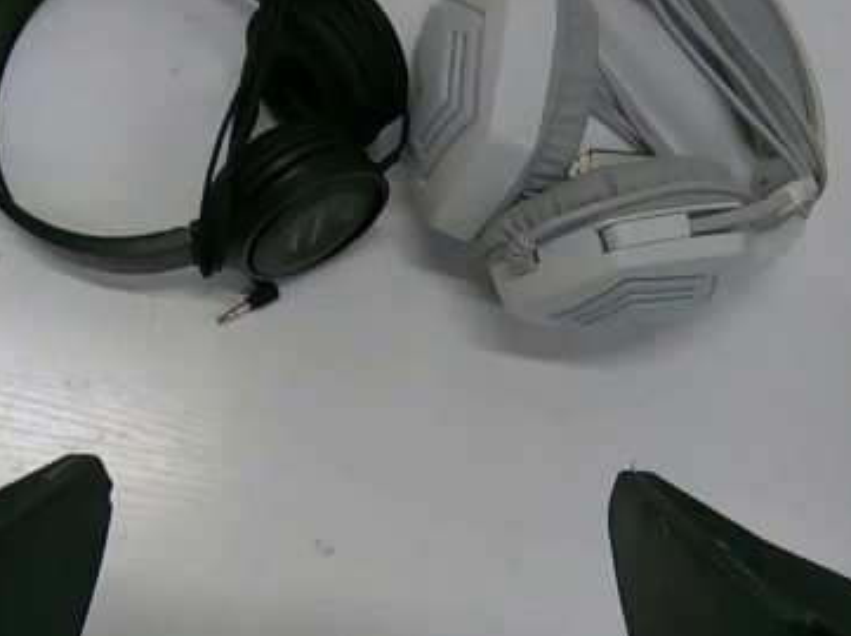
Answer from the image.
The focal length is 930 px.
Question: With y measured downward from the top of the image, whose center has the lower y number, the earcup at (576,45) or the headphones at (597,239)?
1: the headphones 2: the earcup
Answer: 2: the earcup

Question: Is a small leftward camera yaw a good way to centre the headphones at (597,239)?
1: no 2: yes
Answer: 1: no

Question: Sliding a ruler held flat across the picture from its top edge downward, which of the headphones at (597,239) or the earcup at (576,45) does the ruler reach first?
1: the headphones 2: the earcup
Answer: 2: the earcup

